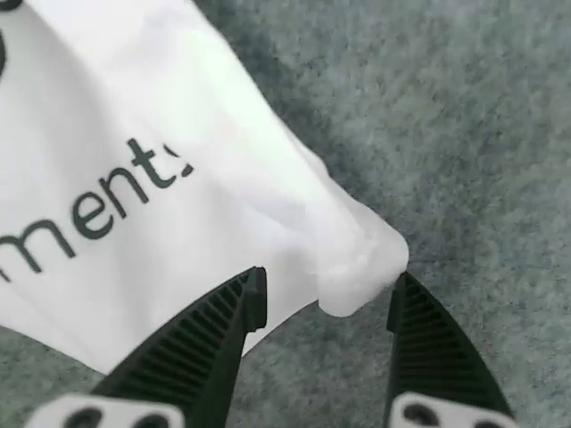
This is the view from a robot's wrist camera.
Input: Distance of the white shirt near (135, 178) from camera < 7 cm? Return a boolean.
Output: False
Input: Please report the distance between the lens and the spot at pixel (401, 222).
Output: About 15.3 cm from the camera.
Input: How far is the spot at pixel (401, 222) to the white shirt near (135, 178)?
Output: About 9.6 cm.
Input: Can you tell me whether the spot at pixel (471, 262) or the spot at pixel (343, 144) is closer to the camera?
Output: That's the spot at pixel (343, 144).
Input: Say the depth of the spot at pixel (119, 212).
Output: Around 13.4 cm.
